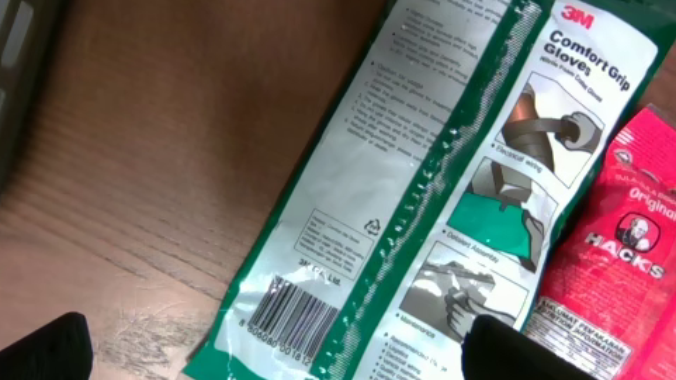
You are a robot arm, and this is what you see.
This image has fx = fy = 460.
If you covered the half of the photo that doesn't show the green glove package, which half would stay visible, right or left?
right
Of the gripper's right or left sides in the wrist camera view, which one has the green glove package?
right
